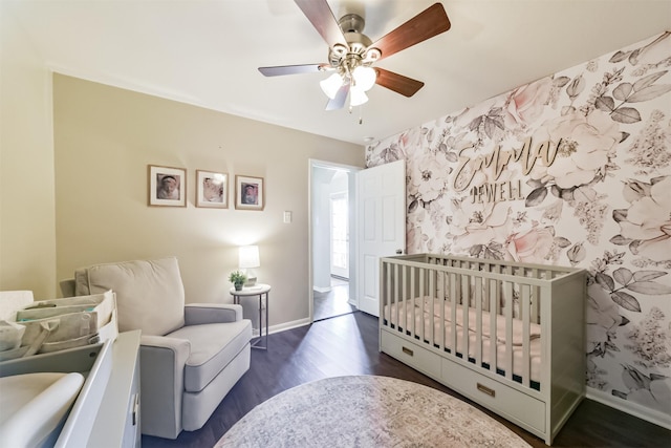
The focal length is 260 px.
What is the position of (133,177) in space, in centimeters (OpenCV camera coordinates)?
(-171, -39, 219)

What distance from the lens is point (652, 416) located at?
5.24 feet

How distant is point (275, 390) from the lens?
1877 mm

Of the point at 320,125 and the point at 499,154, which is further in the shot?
the point at 320,125

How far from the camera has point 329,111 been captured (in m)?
2.58

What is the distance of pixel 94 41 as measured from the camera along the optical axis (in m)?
1.62

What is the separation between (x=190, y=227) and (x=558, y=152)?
317 centimetres

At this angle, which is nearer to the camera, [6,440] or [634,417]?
[6,440]

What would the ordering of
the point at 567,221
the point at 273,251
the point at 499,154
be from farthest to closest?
the point at 273,251 > the point at 499,154 > the point at 567,221

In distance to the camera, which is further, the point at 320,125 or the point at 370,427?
the point at 320,125

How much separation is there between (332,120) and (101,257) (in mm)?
2420

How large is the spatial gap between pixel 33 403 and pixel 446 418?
1.47m

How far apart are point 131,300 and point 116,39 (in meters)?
1.64

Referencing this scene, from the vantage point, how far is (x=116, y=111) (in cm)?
212

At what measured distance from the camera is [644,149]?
1.64m

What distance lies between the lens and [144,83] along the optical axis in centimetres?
209

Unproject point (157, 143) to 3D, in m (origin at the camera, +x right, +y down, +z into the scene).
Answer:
(-1.57, -0.71, 2.29)

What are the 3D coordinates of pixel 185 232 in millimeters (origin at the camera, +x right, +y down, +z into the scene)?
(-1403, 78, 2414)

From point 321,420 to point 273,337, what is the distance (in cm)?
168

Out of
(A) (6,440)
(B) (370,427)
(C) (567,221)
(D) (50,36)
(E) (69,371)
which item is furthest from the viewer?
(C) (567,221)

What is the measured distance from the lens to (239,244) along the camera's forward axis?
8.89 ft

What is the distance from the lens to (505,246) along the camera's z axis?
2.29 m

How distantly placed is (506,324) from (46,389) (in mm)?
2012
